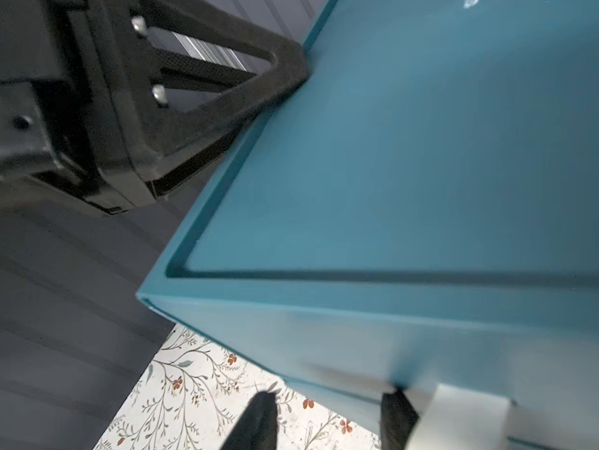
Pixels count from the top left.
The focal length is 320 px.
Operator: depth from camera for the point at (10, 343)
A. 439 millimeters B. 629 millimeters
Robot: A.
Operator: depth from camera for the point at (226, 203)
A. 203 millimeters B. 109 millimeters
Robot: B.
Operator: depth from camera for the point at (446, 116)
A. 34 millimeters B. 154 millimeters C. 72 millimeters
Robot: C.
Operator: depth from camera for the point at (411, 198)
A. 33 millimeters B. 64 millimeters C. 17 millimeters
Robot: B.
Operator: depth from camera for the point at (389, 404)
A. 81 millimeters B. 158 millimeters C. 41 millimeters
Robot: A.
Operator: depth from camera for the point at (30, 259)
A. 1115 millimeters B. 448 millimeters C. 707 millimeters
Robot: B.
